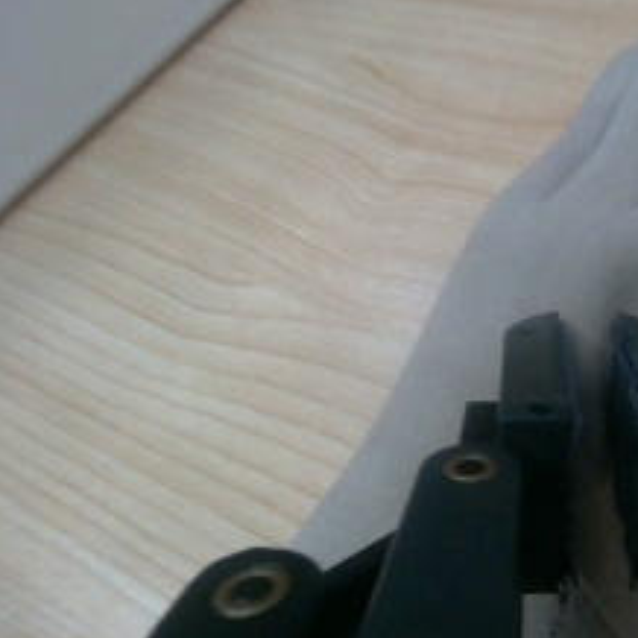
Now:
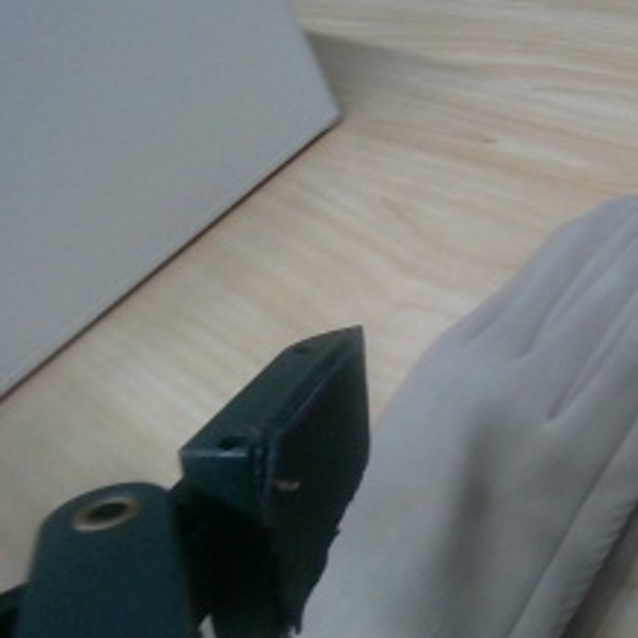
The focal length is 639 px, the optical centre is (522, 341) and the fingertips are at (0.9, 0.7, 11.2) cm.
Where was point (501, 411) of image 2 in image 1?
[630, 286]
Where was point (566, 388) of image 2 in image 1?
out of view
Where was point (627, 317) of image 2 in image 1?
out of view
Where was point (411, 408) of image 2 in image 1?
[481, 303]
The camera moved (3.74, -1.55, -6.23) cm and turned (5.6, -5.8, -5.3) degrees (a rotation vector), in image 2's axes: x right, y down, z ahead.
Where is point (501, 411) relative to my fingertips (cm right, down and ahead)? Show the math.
Match in image 1: (630, 286)
Lens distortion: small
Corrected for the turn = (630, 286) rotated by (-5.6, 5.8, 5.3) degrees = (699, 361)
Disparity in x = 699 - 501 = 198 px
Pixels from centre = 699 - 522 = 177 px
Depth = (focal length * move right - pixels from centre * move ahead) / disparity = (639 * 3.74 - 177 * (-6.23)) / 198 = (2389.86 - (-1102.71)) / 198 = 3492.57 / 198 = 17.6 cm
Right of the camera = (x - centre x) * depth / focal length = (501 - 522) * 17.6 / 639 = -0.6 cm
Down from the camera = (y - centre y) * depth / focal length = (411 - 341) * 17.6 / 639 = 1.9 cm
From the fingertips = (right, down, depth) - fingertips = (-0.6, 1.9, 17.6) - (0.9, 0.7, 11.2) = (-1.5, 1.2, 6.4) cm
Between the fingers? no
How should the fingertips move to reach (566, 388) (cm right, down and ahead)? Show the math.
Match in image 1: out of view, so can't triangulate
Estimated depth: about 18.7 cm
Right of the camera = (x - centre x) * depth / focal length = (566 - 522) * 18.7 / 639 = 1.3 cm
Down from the camera = (y - centre y) * depth / focal length = (388 - 341) * 18.7 / 639 = 1.4 cm
From the fingertips = (right, down, depth) - fingertips = (1.3, 1.4, 18.7) - (0.9, 0.7, 11.2) = (0.4, 0.7, 7.5) cm
Between the fingers? no
